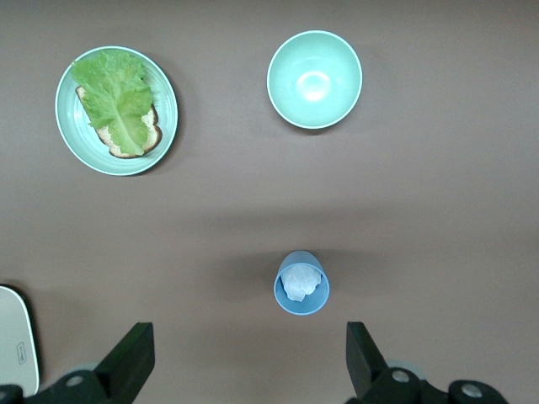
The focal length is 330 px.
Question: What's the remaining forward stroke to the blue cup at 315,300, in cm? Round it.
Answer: 32

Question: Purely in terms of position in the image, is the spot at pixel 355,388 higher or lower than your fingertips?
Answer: lower

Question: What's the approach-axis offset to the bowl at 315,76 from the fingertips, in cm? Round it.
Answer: 36

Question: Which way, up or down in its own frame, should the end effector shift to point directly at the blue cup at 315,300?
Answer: down

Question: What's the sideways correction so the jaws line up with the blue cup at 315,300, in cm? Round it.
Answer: right 7

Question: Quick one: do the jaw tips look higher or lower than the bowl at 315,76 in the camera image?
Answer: lower

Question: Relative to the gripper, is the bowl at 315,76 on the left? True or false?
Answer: false

